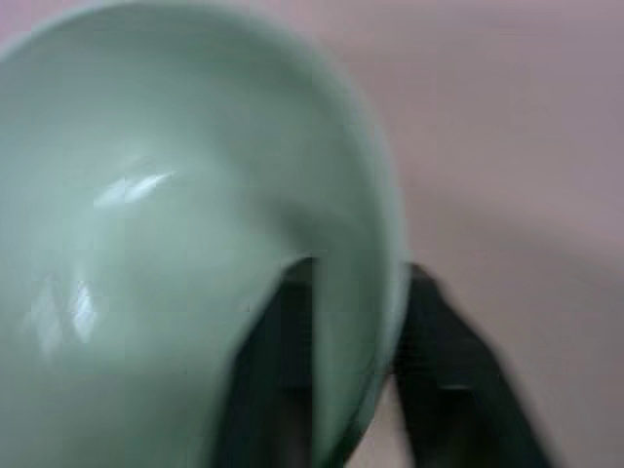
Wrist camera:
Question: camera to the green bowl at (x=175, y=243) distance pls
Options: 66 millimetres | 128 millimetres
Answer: 128 millimetres

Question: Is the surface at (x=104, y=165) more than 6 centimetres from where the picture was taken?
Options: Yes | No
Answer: Yes

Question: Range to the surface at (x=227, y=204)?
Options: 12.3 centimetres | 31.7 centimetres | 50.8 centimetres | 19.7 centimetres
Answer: 12.3 centimetres

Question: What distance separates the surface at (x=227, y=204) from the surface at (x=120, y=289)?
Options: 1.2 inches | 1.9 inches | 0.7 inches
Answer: 1.9 inches

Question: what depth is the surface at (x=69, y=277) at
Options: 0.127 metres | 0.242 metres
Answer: 0.127 metres

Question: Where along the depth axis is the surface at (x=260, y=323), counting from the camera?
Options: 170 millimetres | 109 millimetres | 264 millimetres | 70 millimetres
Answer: 70 millimetres

